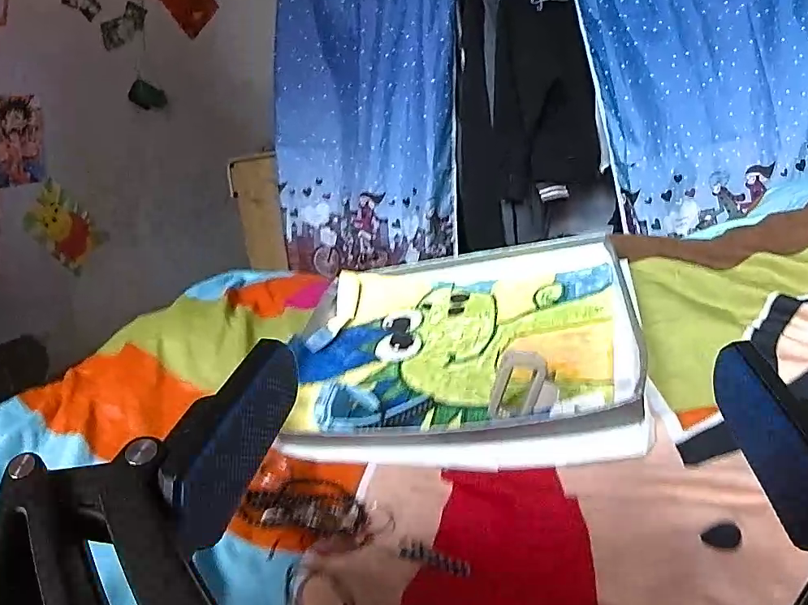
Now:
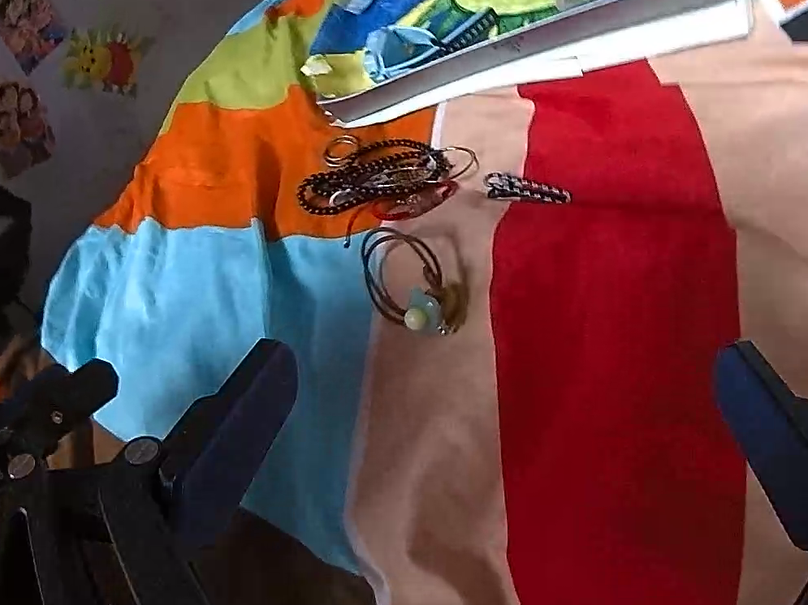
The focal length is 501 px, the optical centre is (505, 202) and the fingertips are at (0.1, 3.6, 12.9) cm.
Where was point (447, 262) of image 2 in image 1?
[360, 601]
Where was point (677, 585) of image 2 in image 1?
out of view
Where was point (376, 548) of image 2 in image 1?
out of view
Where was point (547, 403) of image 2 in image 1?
out of view
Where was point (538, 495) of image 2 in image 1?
out of view
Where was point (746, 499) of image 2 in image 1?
out of view
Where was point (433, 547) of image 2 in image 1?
out of view
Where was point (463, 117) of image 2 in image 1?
[388, 482]
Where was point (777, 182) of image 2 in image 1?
[645, 579]
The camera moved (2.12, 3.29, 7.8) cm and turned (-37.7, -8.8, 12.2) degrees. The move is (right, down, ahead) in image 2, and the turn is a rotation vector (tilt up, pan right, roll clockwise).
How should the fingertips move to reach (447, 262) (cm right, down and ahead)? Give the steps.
Match in image 1: (360, 601)
Lens distortion: too large to triangulate
Depth by eye ≈ 26.3 cm
Right of the camera = (x − centre x) × depth ÷ focal length = (447 − 505) × 26.3 ÷ 501 = -3.0 cm
Down from the camera = (y − centre y) × depth ÷ focal length = (262 − 202) × 26.3 ÷ 501 = 3.1 cm
From the fingertips = (right, down, depth) − fingertips = (-3.0, 3.1, 26.3) − (0.1, 3.6, 12.9) = (-3.1, -0.5, 13.4) cm
Would closing now pinch that exact spot? no
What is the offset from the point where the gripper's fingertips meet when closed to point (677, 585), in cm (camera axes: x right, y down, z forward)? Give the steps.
Match in image 1: out of view, so can't triangulate
Depth by eye ≈ 13.1 cm
Right of the camera ≈ 6.1 cm
Down from the camera ≈ 13.7 cm
From the fingertips = (right, down, depth) − fingertips = (6.1, 13.7, 13.1) − (0.1, 3.6, 12.9) = (6.0, 10.1, 0.2) cm
Would closing now pinch that exact spot? no
